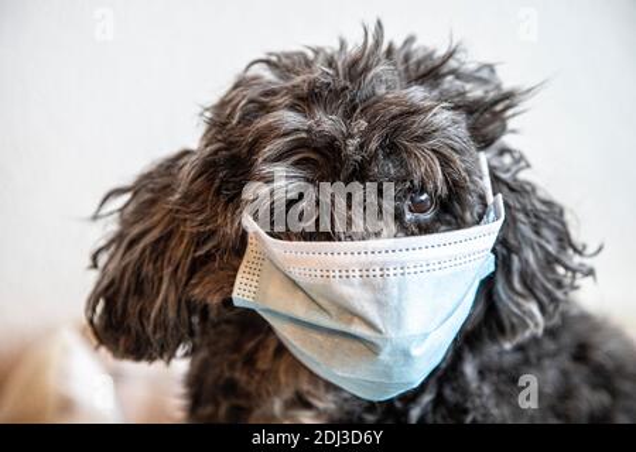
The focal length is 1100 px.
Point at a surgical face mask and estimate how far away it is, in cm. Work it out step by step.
Pixel: (371, 300)
Endpoints: (238, 305), (492, 269)
Size in the image = √((492 - 238)² + (305 - 269)²) = 257 px
Real size ≈ 13.5 cm
Depth = focal length · real size / size in the image = 1100 · 13.5 / 257 = 57.8 cm
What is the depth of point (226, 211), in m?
0.60
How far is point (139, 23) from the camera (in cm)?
66.6
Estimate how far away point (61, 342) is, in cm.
81.0
